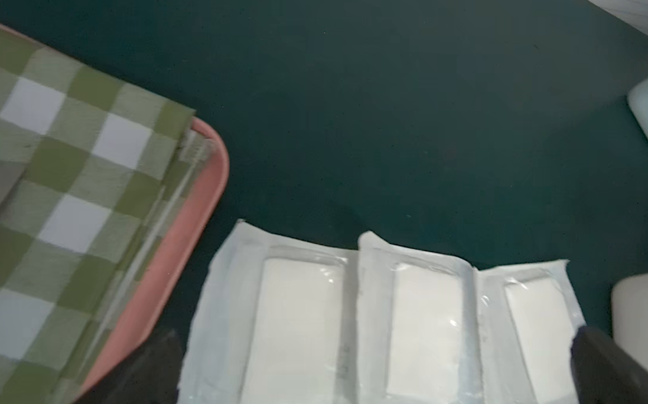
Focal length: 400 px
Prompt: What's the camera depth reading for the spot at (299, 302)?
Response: Close to 25.8 cm.

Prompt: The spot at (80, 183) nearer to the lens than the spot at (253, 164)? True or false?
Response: True

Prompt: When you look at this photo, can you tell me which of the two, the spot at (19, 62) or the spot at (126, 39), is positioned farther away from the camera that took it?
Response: The spot at (126, 39) sits farther back.

